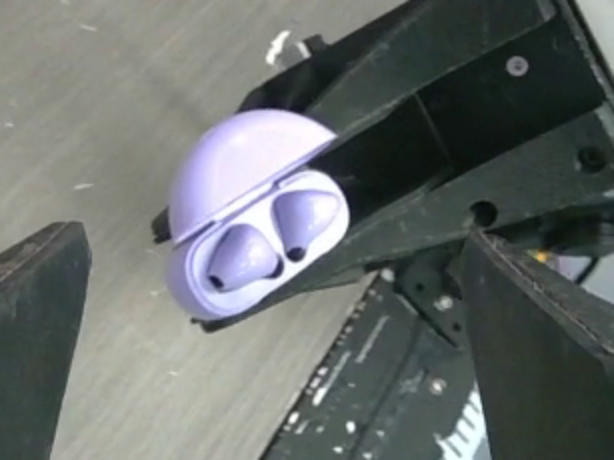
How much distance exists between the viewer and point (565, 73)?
21.5 centimetres

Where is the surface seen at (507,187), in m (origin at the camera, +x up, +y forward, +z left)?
(0.012, 0.215, -0.054)

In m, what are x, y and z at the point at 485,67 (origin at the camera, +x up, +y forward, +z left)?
(0.047, 0.224, -0.051)

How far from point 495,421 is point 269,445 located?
1.131 ft

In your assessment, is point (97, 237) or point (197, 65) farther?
point (197, 65)

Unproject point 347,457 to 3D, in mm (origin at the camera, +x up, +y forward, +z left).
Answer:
(-134, 483, -23)

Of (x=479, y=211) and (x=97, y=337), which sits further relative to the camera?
(x=97, y=337)

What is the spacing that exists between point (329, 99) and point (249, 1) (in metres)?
0.33

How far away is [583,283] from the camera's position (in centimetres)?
63.7

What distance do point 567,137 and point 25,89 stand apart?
306 mm

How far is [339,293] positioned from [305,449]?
0.10 m

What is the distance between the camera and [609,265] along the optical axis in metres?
0.66

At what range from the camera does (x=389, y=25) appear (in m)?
0.23

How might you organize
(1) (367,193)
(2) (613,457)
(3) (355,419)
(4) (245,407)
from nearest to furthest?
1. (2) (613,457)
2. (1) (367,193)
3. (4) (245,407)
4. (3) (355,419)

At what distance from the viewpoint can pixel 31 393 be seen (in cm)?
11.8

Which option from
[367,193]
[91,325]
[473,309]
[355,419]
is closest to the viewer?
[473,309]

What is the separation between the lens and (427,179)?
0.758 ft

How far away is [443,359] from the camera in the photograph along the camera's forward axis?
53.9 cm

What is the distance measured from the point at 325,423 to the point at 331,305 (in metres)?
0.07

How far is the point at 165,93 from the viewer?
1.516 feet

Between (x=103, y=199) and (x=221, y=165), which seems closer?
(x=221, y=165)

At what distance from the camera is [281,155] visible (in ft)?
0.57

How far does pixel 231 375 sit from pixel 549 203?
0.901 ft
